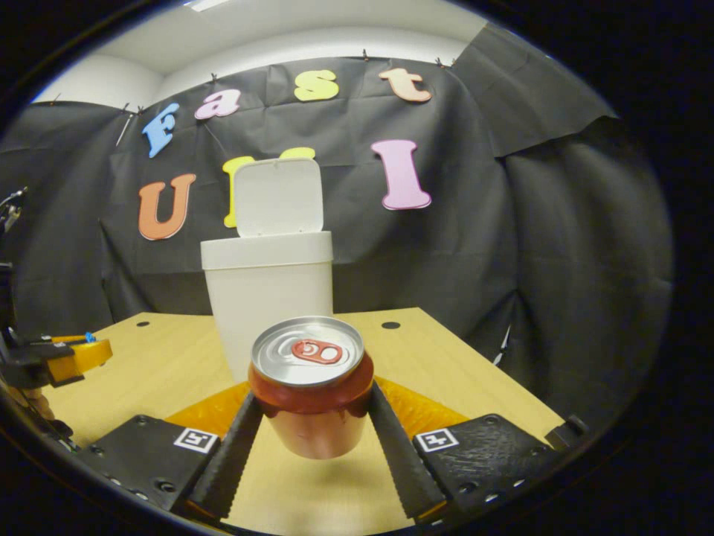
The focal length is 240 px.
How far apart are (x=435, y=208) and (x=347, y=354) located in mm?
762

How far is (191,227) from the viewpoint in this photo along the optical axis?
28.57 inches

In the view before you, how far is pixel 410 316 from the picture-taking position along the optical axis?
723 mm

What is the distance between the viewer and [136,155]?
637 millimetres

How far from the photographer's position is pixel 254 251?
0.30 metres

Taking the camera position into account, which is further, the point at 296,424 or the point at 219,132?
the point at 219,132

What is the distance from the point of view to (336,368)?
100 millimetres

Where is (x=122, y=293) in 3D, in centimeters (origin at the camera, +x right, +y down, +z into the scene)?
(-106.3, 12.4, 67.7)

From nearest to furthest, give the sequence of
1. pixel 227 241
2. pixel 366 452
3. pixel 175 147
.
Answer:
pixel 366 452 → pixel 227 241 → pixel 175 147

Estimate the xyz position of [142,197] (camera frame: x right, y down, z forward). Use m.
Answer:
(-0.916, -0.376, 0.673)

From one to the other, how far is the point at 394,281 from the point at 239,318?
1.850 feet

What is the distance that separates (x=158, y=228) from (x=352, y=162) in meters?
0.81

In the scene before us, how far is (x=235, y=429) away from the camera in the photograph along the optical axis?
0.224 ft

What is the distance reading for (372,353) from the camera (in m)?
0.50

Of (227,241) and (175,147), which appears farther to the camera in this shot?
(175,147)

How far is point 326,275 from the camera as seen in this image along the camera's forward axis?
33.8cm

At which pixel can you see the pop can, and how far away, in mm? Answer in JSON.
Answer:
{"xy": [311, 384], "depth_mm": 90}

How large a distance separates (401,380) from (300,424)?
33.8 cm
